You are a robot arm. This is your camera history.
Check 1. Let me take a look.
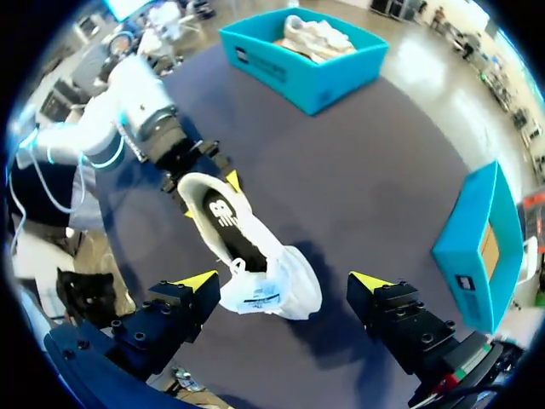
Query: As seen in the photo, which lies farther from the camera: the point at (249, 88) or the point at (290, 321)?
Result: point at (249, 88)
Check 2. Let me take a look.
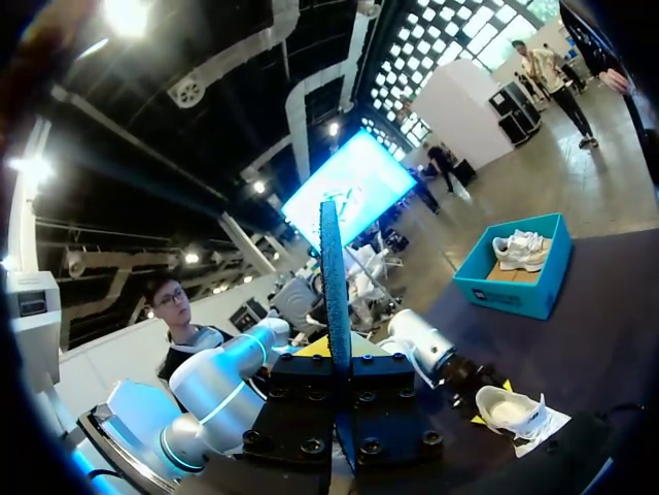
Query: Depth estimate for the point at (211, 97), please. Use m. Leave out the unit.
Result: 2.933
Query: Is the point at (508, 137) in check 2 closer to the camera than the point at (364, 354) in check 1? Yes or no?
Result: No
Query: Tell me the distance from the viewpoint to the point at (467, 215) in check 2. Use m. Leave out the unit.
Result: 3.531
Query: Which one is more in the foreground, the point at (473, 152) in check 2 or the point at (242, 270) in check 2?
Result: point at (473, 152) in check 2
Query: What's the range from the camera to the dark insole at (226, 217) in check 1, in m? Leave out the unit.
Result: 0.288
